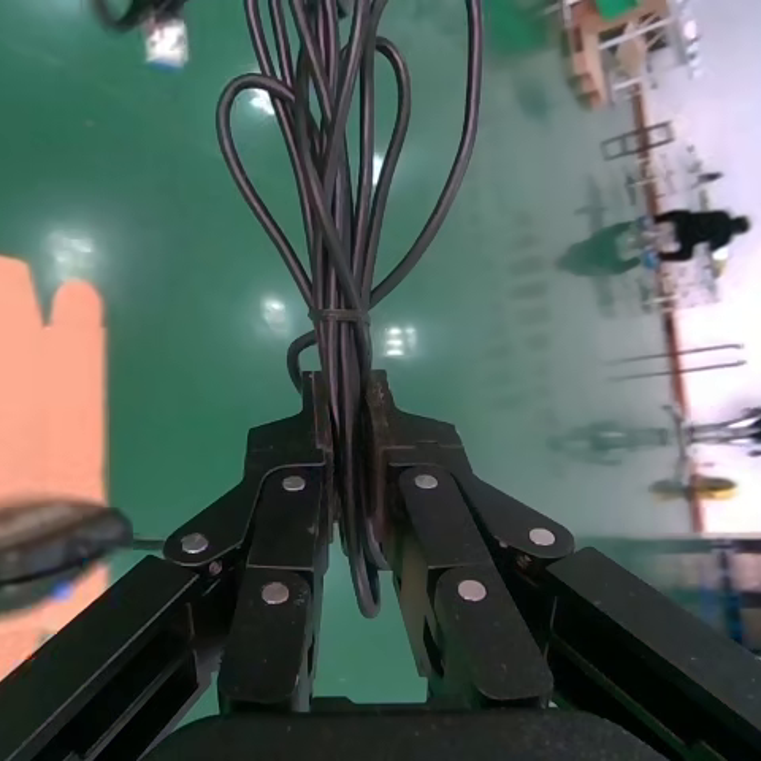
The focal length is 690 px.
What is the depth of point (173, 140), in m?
0.754
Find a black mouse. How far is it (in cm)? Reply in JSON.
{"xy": [16, 555], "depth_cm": 53.3}
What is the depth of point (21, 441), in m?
0.549
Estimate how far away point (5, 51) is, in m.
0.607
